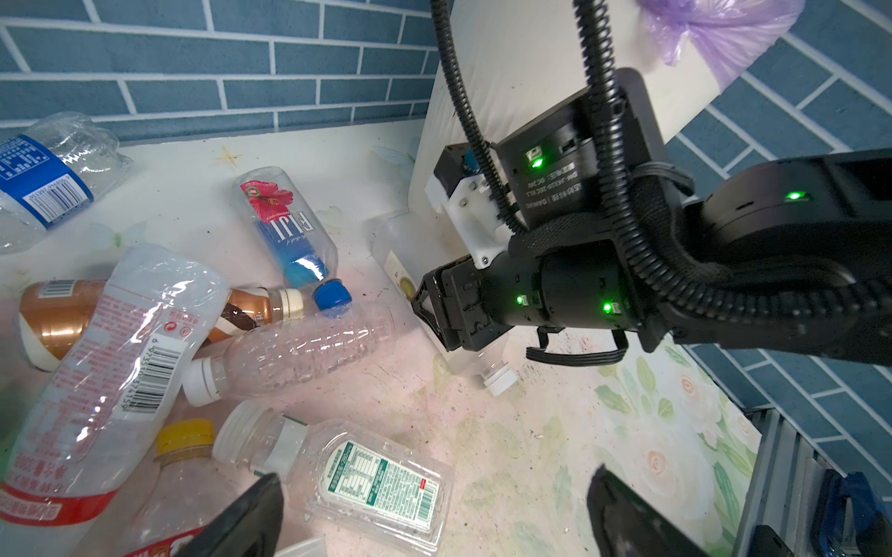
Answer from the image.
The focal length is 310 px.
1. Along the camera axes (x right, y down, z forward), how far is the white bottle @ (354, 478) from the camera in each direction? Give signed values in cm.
(-5.3, 10.9, 20.8)
